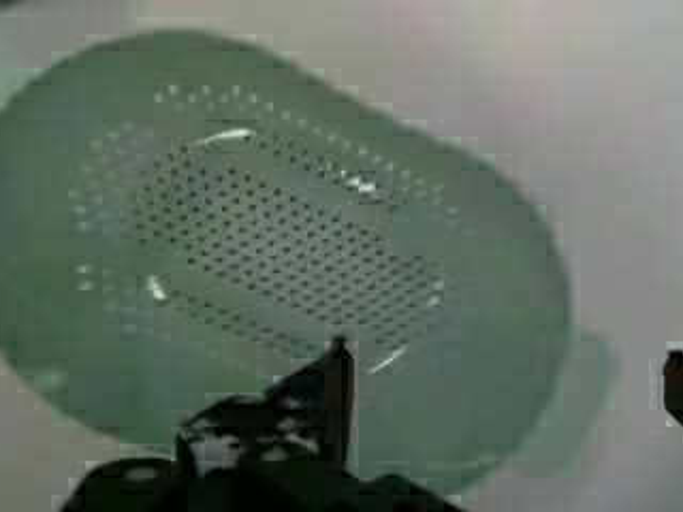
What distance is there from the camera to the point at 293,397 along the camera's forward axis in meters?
0.13

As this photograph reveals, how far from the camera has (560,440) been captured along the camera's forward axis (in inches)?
13.95

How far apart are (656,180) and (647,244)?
34 millimetres

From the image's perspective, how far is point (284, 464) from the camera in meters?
0.10

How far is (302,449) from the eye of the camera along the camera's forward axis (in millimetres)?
106

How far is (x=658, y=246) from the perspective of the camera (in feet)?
1.12

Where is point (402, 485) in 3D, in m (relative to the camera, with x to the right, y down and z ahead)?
(0.008, 0.030, 0.087)

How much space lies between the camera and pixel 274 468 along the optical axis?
10.0 cm

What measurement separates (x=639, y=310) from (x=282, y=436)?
28.8 cm

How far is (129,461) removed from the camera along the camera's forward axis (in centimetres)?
10.2

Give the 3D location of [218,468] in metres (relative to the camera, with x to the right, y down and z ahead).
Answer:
(-0.020, 0.034, 0.108)

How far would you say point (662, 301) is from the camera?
34.2 centimetres

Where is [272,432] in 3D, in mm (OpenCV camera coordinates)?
(-12, 30, 113)

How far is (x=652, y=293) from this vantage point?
0.34m
